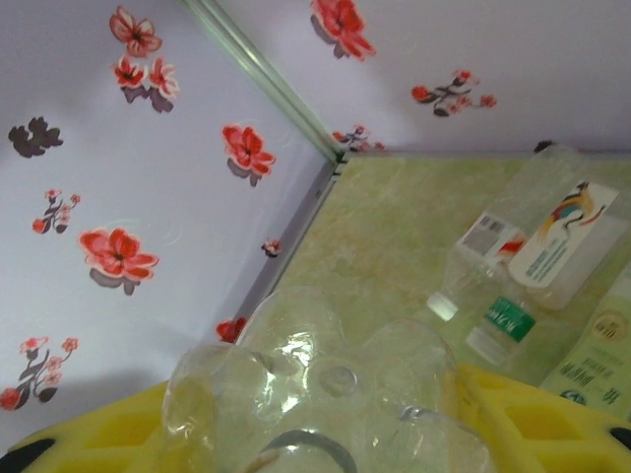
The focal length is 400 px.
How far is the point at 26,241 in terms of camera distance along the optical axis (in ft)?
1.723

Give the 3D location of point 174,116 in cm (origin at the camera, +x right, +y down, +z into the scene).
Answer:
(-22.0, -18.7, 61.6)

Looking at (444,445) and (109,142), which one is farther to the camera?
(109,142)

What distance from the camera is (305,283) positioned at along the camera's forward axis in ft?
2.121

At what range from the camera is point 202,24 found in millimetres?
617

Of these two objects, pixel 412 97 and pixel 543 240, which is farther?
pixel 412 97

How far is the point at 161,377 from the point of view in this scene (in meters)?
0.675

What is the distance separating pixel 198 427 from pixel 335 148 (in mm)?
765

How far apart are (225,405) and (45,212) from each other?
1.902 feet

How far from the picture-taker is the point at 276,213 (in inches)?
30.32

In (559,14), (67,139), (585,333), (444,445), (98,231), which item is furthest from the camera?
(98,231)

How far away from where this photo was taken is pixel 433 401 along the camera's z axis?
73 millimetres

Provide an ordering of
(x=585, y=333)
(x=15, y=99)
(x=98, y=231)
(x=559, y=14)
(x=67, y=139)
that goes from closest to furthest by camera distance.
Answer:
(x=585, y=333) < (x=559, y=14) < (x=15, y=99) < (x=67, y=139) < (x=98, y=231)

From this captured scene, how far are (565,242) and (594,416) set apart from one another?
1.149 feet

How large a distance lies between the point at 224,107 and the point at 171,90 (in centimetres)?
8.9

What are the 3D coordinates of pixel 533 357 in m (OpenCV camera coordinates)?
(0.217, 0.121, 0.386)

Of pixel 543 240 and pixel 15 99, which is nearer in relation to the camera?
pixel 543 240

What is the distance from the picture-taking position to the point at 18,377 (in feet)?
1.789

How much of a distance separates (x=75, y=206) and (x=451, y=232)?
51.9 centimetres

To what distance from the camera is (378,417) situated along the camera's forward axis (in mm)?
69

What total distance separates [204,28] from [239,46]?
0.189 ft

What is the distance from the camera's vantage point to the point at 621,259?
0.383 m

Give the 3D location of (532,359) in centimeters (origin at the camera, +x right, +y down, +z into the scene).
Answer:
(21.6, 12.2, 38.6)
